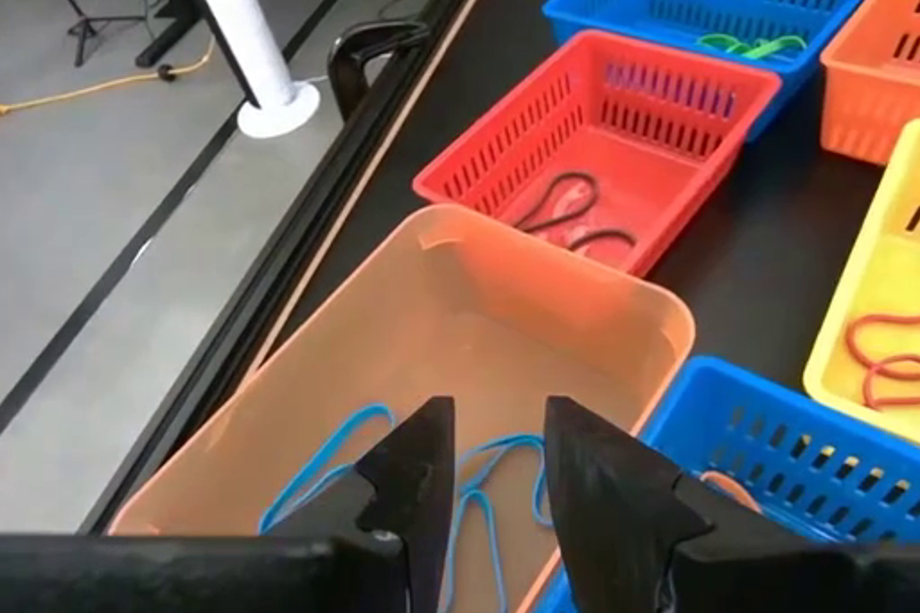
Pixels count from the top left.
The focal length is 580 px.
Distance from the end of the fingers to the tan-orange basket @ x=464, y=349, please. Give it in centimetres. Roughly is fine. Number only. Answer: 17
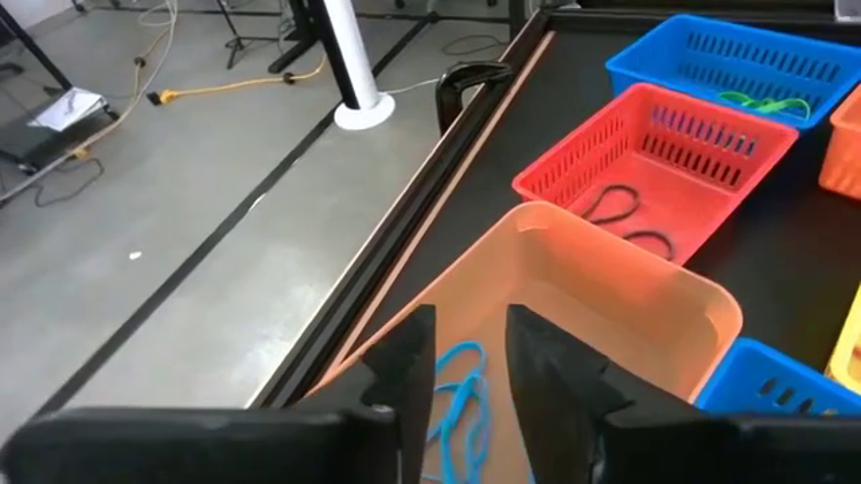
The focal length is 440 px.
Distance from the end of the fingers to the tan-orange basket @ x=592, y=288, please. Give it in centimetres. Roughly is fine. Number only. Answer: 18
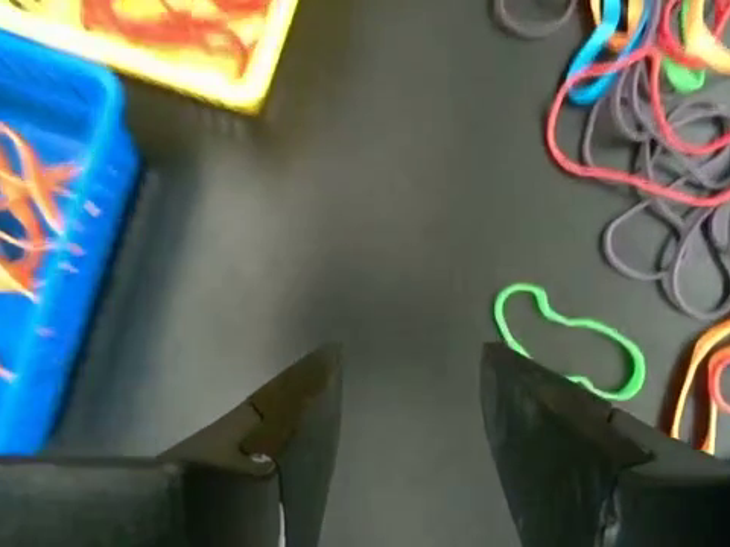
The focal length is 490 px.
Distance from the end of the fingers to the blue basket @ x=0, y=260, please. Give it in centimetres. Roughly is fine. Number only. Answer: 15
